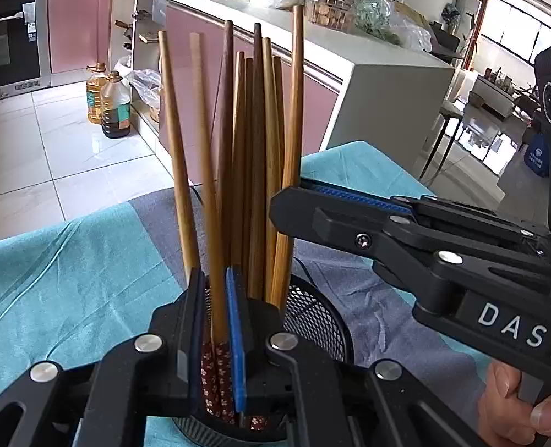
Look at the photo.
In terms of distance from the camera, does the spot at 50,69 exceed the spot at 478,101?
no
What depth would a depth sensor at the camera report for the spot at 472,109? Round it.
I'd estimate 3.6 m.
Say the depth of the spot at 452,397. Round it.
Close to 0.2 m.
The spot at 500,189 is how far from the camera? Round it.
I'd estimate 2.9 m.
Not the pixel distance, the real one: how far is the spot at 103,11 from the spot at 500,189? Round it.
roughly 3.7 m
